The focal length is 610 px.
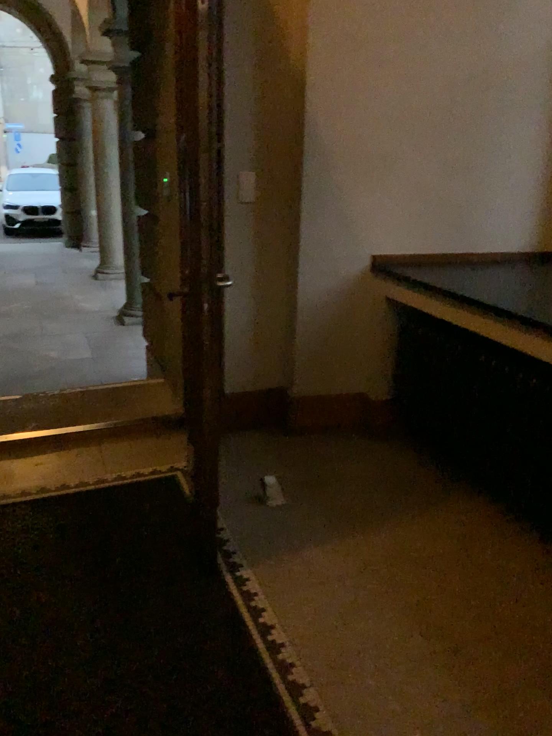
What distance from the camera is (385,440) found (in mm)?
3178

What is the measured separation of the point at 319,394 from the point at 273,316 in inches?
18.9

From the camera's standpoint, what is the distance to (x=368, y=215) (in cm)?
298

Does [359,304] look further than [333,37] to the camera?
Yes

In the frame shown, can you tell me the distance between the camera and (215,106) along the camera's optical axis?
172 centimetres

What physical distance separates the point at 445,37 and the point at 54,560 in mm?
2765

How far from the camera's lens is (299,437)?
320 centimetres

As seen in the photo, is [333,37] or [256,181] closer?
[333,37]

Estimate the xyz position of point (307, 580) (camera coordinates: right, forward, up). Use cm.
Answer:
(11, 212, -77)

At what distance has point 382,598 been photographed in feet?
6.74

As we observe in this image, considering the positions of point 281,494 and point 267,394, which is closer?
point 281,494

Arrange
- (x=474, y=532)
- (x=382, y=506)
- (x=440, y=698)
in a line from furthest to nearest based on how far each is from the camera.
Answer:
(x=382, y=506), (x=474, y=532), (x=440, y=698)

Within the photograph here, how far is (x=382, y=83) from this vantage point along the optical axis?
278 centimetres

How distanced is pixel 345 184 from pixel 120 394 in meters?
1.75

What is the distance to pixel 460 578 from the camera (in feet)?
7.11

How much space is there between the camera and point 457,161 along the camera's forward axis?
2977 millimetres

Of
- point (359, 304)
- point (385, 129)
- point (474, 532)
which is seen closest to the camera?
point (474, 532)

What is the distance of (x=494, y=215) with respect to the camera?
3127 mm

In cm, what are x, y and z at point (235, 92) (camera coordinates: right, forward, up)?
(-18, 274, 121)

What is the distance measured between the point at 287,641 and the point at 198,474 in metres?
0.59

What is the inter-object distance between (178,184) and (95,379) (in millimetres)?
3076

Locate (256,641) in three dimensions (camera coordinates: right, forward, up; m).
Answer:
(-0.06, 1.86, -0.86)

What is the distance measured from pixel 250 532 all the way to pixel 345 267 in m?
1.38
